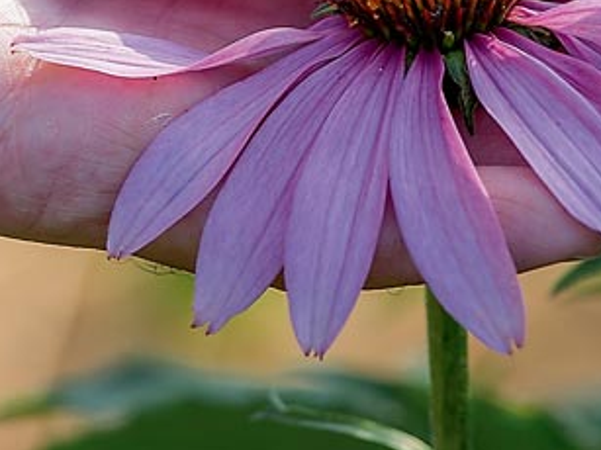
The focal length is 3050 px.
Query: Give the depth of the echinacea flower relative to the camera.
Result: 17.1 in.
Query: Find the distance between the echinacea flower at (x=439, y=38) and the purple petal at (x=339, y=200).
Result: 1.5 in.
Query: How far does the purple petal at (x=339, y=200) lie from the point of view of this shot?
Result: 16.0 in.
